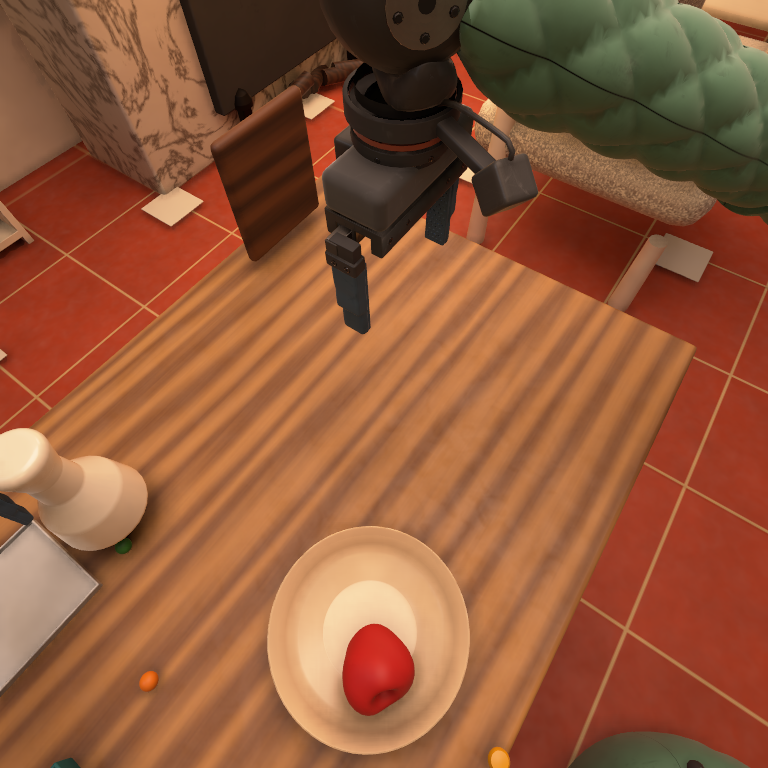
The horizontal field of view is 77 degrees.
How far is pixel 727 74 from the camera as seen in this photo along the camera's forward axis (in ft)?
0.920

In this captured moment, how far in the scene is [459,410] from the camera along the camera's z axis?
2.326ft

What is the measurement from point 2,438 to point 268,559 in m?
0.315

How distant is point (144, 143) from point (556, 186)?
5.398 feet

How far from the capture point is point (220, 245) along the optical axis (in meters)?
1.880

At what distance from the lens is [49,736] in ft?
1.711

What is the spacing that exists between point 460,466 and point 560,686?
83.4 centimetres

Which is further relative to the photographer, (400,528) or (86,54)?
(86,54)

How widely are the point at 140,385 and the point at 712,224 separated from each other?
2.130 m

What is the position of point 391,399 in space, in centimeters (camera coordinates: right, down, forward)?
(1.1, 2.3, 72.0)

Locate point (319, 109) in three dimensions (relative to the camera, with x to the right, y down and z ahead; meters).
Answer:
(-0.307, -1.309, 2.291)

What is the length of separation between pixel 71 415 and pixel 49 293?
1.362 metres

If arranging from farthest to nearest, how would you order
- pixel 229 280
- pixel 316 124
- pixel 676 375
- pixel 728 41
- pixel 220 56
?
pixel 316 124
pixel 220 56
pixel 229 280
pixel 676 375
pixel 728 41

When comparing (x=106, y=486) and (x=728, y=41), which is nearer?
(x=728, y=41)

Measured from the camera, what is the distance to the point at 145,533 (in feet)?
2.058

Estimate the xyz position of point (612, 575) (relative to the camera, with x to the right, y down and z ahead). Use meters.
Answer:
(0.601, 0.504, 1.265)

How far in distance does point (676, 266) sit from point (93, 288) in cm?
215.5

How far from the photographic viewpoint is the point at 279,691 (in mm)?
496

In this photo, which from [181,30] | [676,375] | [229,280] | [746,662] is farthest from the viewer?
[181,30]

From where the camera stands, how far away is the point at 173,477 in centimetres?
66.4

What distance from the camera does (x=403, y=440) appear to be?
0.687 metres

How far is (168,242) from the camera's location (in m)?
1.893

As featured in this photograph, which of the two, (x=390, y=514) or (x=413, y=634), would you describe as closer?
(x=413, y=634)
